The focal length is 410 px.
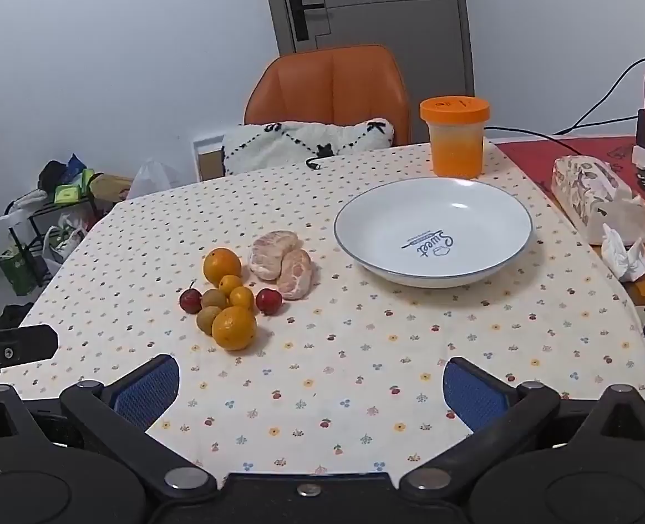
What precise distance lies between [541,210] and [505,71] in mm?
1301

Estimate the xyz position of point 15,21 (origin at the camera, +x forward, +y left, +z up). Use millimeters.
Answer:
(1418, 1579, 1251)

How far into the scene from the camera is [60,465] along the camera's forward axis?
0.051m

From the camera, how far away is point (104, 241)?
0.607 metres

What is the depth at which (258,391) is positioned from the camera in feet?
1.035

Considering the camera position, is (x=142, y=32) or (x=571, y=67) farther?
(x=142, y=32)

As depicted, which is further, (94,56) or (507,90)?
(94,56)

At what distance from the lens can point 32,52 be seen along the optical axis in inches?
60.33

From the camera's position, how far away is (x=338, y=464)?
0.253m

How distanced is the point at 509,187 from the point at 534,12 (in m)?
1.037

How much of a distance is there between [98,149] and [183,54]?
26.47 inches

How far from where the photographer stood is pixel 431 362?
0.314 m

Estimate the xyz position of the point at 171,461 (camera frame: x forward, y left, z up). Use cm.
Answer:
(6.0, 2.5, -3.3)

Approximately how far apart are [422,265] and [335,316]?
0.106 meters

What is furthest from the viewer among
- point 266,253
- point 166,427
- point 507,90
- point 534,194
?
point 507,90

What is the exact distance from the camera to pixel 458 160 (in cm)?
56.8

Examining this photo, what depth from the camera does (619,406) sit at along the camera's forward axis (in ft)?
0.230

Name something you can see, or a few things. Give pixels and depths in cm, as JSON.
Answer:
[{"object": "orange-lidded jar", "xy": [456, 136], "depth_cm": 54.5}, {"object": "empty white plate", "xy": [433, 232], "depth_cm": 46.1}, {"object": "tissue pack", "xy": [596, 199], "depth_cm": 37.3}]
